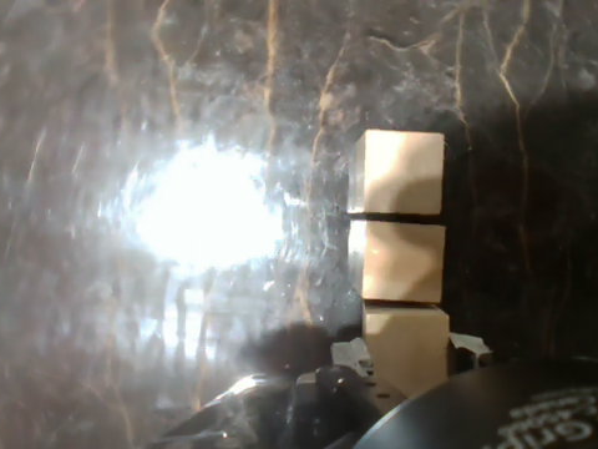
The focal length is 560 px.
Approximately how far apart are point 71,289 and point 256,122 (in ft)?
0.342

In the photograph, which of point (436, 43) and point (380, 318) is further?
point (436, 43)

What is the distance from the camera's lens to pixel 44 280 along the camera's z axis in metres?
0.238

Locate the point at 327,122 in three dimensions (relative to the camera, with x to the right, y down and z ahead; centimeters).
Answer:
(1.2, -4.3, 23.9)

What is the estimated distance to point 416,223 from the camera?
9.09 inches

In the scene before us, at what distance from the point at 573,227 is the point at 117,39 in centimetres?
20.9

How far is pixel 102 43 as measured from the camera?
238 millimetres

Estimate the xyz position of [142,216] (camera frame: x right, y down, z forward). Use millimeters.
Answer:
(-66, -3, 239)

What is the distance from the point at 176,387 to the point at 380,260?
0.103 metres

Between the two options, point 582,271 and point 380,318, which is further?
point 582,271

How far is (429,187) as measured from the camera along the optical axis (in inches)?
8.20

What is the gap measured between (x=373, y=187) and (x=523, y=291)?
0.087 m

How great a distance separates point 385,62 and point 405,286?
96 millimetres

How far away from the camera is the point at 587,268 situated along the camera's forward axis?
24.1cm

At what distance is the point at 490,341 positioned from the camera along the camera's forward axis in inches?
9.47

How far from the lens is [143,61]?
9.38 inches

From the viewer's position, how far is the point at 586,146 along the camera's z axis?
241 mm

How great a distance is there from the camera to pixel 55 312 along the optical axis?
238mm

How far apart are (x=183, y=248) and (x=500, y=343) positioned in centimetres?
14.1

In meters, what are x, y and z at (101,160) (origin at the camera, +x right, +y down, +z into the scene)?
(-0.083, -0.027, 0.238)
